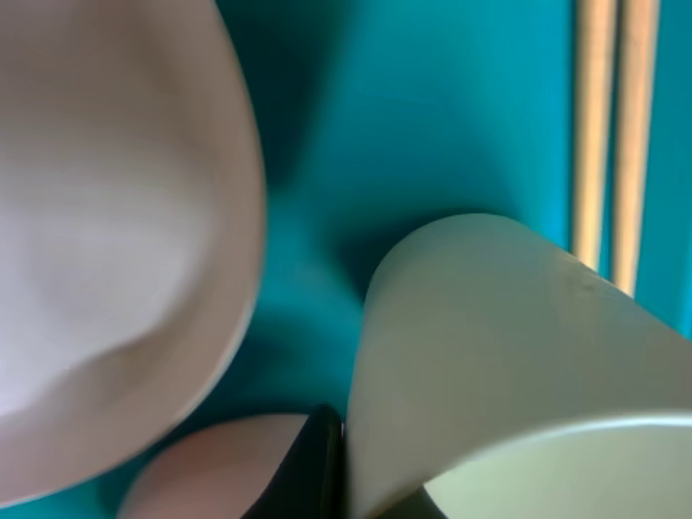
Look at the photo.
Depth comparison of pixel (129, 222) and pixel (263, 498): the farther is pixel (129, 222).
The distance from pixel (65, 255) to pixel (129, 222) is two centimetres.
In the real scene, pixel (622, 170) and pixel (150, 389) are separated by fourteen centimetres, point to point.
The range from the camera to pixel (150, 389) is twelve centimetres.
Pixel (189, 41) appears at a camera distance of nine centimetres.
